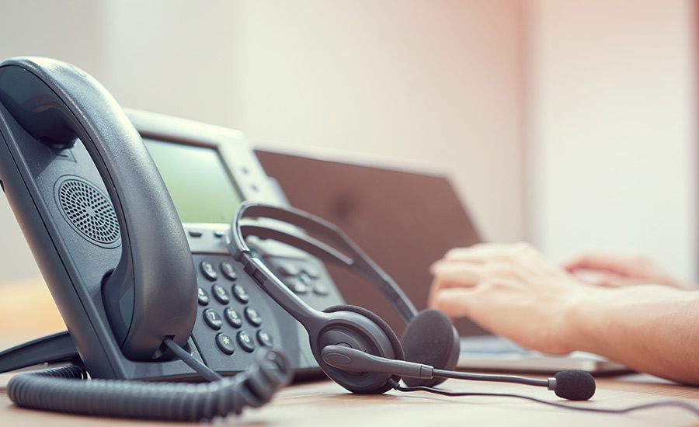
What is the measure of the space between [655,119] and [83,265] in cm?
190

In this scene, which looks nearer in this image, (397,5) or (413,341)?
(413,341)

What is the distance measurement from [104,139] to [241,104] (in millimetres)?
1060

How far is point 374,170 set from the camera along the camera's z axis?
2.78 ft

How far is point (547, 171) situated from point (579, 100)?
0.79 ft

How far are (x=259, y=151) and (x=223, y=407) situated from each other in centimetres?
50

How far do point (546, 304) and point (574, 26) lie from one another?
1.77 meters

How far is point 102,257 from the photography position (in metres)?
0.35

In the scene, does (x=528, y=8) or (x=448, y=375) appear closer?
(x=448, y=375)

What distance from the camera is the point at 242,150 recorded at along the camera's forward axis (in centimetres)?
59

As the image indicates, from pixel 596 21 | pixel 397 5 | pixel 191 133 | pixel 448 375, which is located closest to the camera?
pixel 448 375

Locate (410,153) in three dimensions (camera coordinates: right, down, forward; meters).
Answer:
(0.16, -0.16, 1.74)

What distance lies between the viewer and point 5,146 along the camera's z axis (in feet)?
1.17

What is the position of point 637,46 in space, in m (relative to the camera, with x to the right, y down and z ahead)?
(0.86, -0.50, 1.96)

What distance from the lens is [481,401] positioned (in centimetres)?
34

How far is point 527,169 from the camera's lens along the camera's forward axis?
2145 millimetres

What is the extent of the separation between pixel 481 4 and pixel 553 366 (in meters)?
1.69

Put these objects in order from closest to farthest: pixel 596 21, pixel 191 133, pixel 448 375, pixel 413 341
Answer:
pixel 448 375 → pixel 413 341 → pixel 191 133 → pixel 596 21

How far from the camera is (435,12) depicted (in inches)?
72.6

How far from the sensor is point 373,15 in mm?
1667

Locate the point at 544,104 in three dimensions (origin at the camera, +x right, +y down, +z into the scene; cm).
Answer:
(64, -35, 213)

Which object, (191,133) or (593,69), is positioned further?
(593,69)

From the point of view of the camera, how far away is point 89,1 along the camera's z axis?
1122 mm
